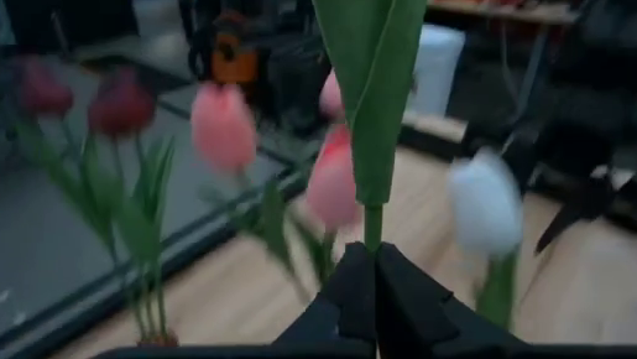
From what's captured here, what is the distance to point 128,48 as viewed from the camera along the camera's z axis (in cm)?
403.5

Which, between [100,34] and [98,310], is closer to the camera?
[98,310]

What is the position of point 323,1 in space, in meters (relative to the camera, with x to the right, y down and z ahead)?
(0.001, -0.041, 0.094)

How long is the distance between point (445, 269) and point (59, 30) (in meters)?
4.531

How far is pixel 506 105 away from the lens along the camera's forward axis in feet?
9.545

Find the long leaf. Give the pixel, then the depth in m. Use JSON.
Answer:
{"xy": [361, 77], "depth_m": 0.097}

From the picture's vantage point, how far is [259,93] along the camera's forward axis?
290.6 cm

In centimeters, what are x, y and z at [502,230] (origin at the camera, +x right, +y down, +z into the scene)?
(8.1, 2.3, 17.1)

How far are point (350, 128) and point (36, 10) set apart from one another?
15.454 ft

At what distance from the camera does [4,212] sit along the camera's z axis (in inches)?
80.91

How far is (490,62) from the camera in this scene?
3169 mm

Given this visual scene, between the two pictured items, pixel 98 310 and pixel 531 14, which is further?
pixel 531 14

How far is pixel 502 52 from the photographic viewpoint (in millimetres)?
3048

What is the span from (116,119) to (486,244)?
10.94 inches

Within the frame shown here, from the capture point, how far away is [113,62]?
3.702m

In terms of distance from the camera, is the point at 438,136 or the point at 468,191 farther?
the point at 438,136

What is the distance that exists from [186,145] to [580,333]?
2367 millimetres

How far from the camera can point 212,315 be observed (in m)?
0.497
